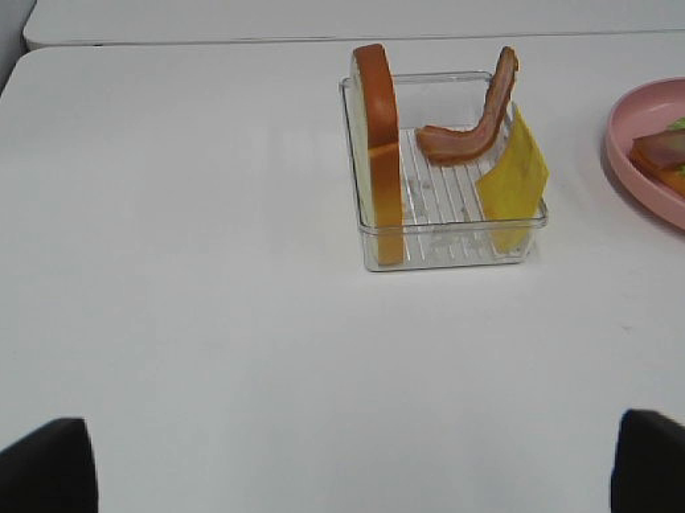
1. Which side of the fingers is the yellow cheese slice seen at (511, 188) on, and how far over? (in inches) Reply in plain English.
With respect to the gripper tips, the lateral displacement of the yellow cheese slice seen at (511, 188) is 4.9in to the right.
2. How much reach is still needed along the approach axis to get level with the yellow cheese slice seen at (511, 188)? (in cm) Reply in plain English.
The gripper's remaining advance to be level with the yellow cheese slice seen at (511, 188) is 39.2cm.
